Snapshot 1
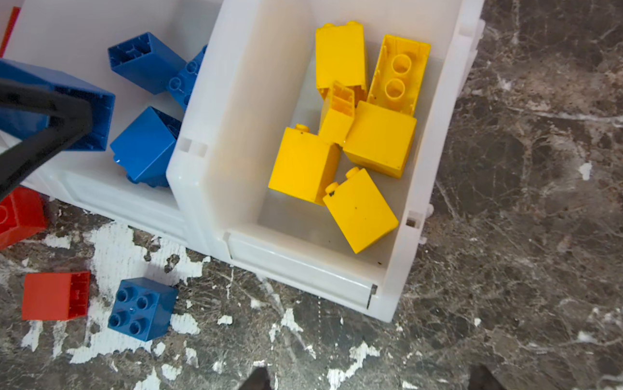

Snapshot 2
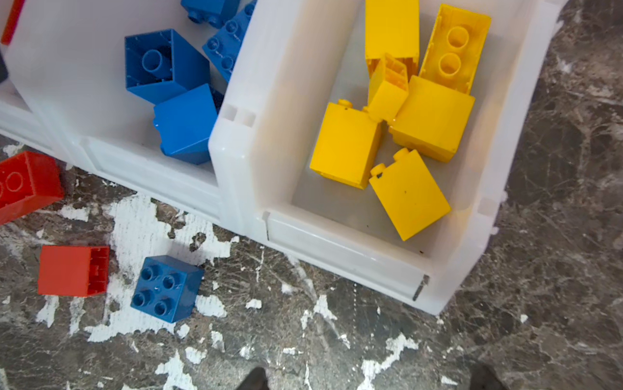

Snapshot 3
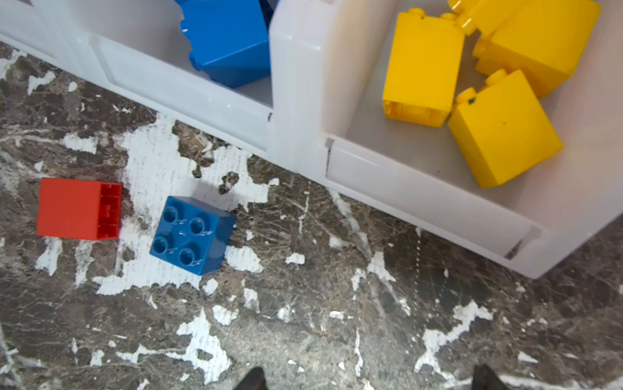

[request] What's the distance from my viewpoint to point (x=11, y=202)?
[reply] about 0.244 meters
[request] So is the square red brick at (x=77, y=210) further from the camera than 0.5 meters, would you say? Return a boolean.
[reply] false
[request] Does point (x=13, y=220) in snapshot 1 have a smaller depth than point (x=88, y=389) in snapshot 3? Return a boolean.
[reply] false
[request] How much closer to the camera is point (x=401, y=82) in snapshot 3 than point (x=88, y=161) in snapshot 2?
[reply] 0.085 meters
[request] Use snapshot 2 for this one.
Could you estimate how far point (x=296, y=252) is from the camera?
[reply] about 0.192 meters
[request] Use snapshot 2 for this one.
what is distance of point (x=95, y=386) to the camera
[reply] about 0.260 meters
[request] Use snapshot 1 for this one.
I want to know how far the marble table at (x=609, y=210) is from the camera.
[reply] about 0.181 meters
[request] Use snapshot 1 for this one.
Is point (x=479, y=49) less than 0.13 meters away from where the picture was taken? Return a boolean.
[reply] false
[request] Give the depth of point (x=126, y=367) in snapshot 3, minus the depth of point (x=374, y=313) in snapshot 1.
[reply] 0.032 meters
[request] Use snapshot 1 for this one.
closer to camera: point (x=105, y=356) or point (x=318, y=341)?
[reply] point (x=318, y=341)
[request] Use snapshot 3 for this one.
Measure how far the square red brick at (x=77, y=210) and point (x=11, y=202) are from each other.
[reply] about 0.065 meters
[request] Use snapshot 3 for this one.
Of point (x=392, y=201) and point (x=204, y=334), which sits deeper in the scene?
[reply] point (x=204, y=334)
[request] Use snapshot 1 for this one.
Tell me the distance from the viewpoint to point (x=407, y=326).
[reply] about 0.210 meters
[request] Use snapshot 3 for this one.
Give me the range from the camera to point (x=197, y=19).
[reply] about 0.173 meters
